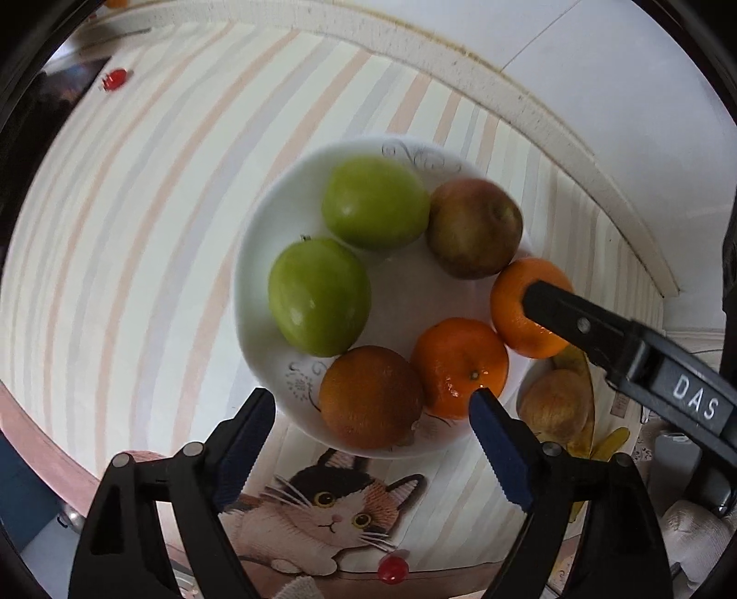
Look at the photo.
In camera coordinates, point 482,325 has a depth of 15.5 centimetres.
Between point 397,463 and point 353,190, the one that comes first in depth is point 353,190.
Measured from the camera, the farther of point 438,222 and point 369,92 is point 369,92.
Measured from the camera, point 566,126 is 19.5 centimetres away.
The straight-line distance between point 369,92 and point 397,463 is 30.4 centimetres.
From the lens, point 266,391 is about 10.7 centimetres away.
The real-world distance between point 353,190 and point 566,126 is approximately 26.4 centimetres.
